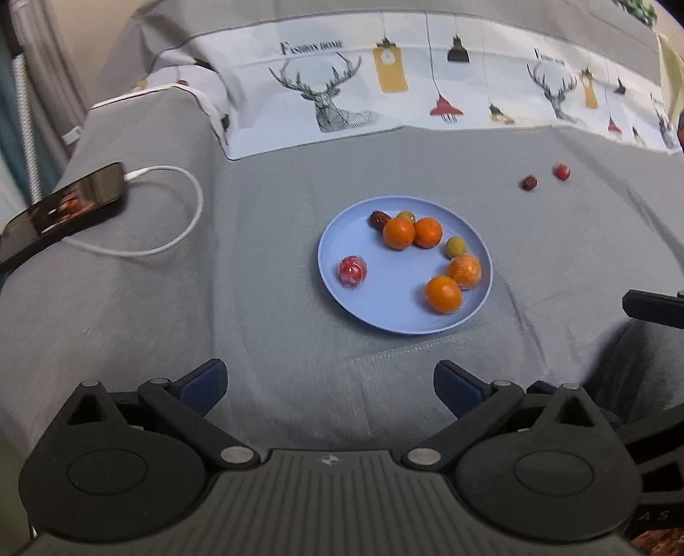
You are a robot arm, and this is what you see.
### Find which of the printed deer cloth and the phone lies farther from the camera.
the printed deer cloth

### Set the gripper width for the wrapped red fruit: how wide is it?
3.2 centimeters

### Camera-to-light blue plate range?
37.9 centimeters

